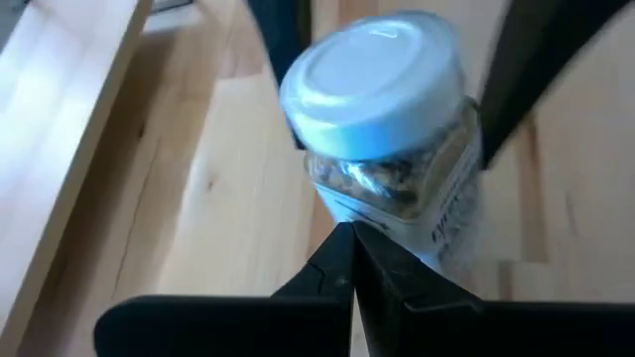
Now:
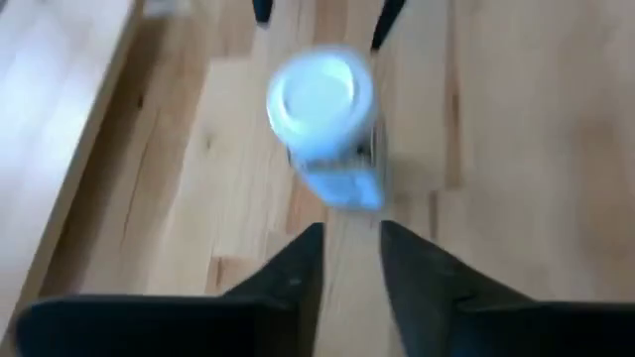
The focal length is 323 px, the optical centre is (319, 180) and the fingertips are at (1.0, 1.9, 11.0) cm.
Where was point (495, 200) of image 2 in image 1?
[599, 275]
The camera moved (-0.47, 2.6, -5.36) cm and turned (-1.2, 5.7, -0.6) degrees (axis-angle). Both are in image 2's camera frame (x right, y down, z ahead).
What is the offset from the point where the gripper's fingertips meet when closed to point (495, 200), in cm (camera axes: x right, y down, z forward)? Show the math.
In image 1: (599, 275)
Lens distortion: small
Corrected for the turn = (599, 275) rotated by (1.2, -5.7, 0.6) degrees = (545, 263)
Shift in y = 263 - 200 = 63 px
Pixels from centre = 263 - 180 = 83 px
Depth = (focal length × move down - pixels from centre × move ahead) / shift = (323 × 2.6 - 83 × (-5.36)) / 63 = (839.8 - (-444.88)) / 63 = 1284.68 / 63 = 20.4 cm
Right of the camera = (x - centre x) × depth / focal length = (495 - 319) × 20.4 / 323 = 11.1 cm
Down from the camera = (y - centre y) × depth / focal length = (200 - 180) × 20.4 / 323 = 1.3 cm
Offset = (right, down, depth) - fingertips = (11.1, 1.3, 20.4) - (1.0, 1.9, 11.0) = (10.1, -0.6, 9.4) cm
Between the fingers? no
